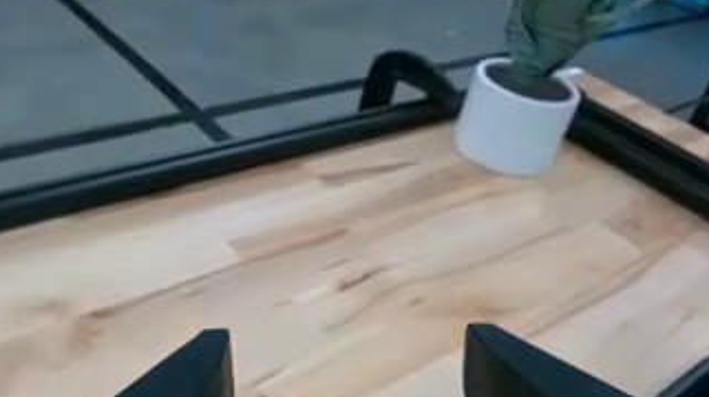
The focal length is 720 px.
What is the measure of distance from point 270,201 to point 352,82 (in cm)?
239.8

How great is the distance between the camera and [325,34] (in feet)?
10.804

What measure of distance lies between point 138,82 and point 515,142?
212.7 centimetres

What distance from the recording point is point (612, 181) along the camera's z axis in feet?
2.315

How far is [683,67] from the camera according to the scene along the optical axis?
354.3 cm

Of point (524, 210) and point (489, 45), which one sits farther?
point (489, 45)

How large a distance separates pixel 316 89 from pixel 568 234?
2.241 metres

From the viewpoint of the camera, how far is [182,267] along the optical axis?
468 mm

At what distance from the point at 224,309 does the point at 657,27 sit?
13.467 ft

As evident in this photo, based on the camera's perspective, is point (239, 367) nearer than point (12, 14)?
Yes

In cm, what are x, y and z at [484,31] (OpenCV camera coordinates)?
(64.3, -83.5, 373.4)

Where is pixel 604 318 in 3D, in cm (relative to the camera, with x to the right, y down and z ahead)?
(17.5, 8.6, 52.4)

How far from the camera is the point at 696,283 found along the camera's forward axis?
589 mm

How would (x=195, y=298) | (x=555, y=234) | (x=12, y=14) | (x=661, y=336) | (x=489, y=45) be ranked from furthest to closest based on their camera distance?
(x=489, y=45) → (x=12, y=14) → (x=555, y=234) → (x=661, y=336) → (x=195, y=298)

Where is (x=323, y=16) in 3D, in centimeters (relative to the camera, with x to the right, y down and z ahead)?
(-15.8, -86.9, 348.0)

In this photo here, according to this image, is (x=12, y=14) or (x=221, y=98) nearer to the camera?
(x=221, y=98)

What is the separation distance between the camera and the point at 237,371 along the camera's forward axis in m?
0.406

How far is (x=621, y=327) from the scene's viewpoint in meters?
0.521

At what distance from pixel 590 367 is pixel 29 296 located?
1.178ft

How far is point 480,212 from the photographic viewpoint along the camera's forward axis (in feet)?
1.997

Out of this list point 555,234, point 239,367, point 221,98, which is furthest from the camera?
point 221,98

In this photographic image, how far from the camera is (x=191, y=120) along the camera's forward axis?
2391 millimetres

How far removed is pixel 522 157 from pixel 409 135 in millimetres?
105
